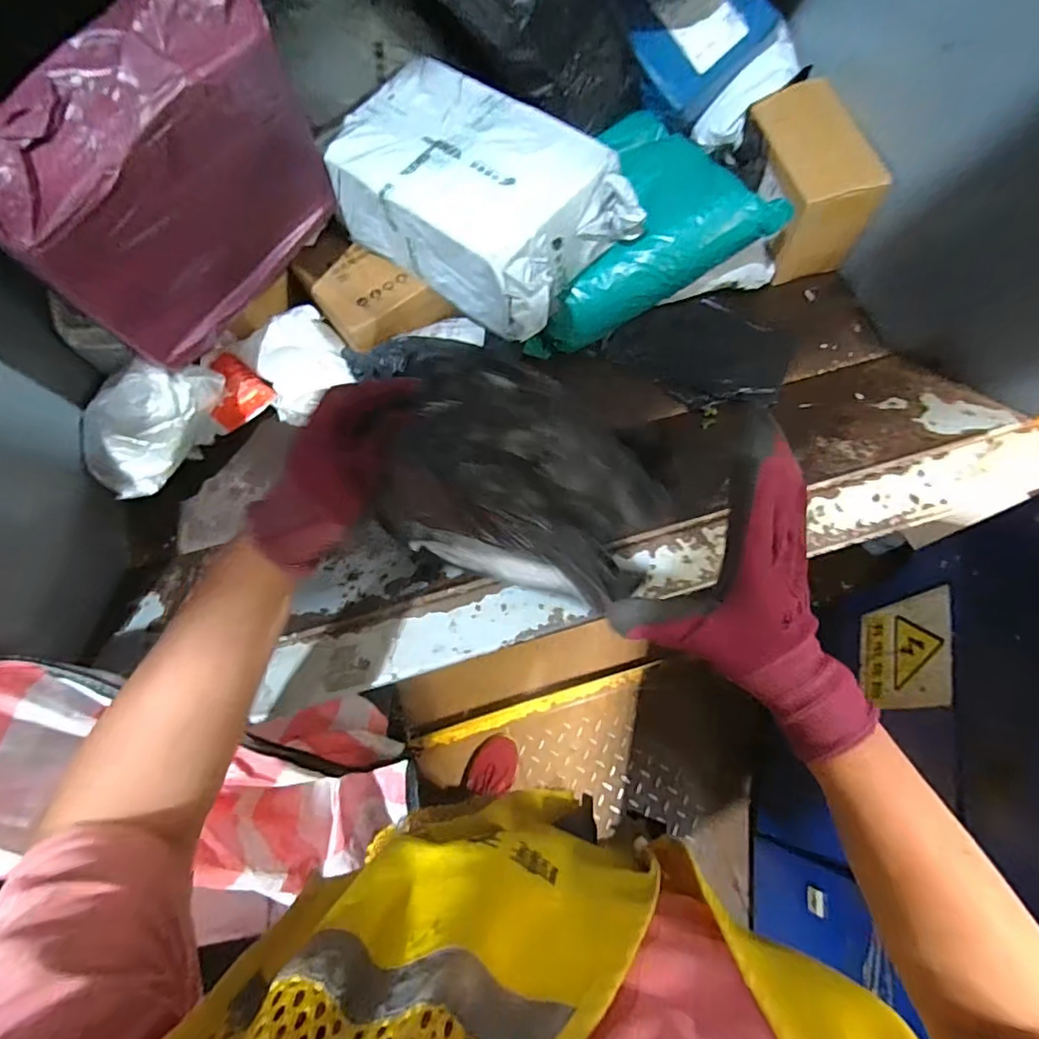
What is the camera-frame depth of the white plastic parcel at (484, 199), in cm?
60.7
